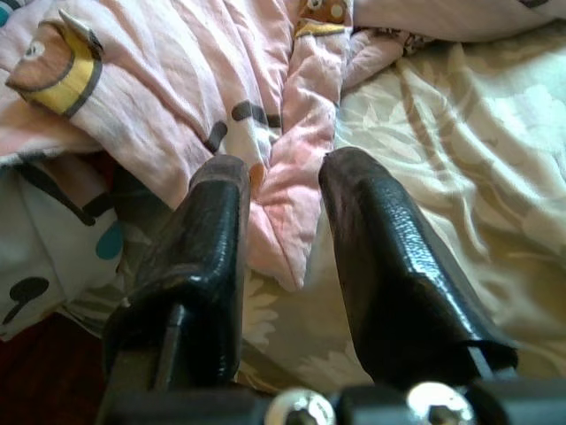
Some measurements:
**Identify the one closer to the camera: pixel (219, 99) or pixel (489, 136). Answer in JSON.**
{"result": "pixel (219, 99)"}

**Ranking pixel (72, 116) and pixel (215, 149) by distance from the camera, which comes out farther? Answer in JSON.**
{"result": "pixel (215, 149)"}

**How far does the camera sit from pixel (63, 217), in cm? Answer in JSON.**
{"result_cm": 19.9}

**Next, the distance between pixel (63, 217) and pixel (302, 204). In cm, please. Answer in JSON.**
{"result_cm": 14.3}

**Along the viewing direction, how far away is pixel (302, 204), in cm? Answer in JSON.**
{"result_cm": 23.7}

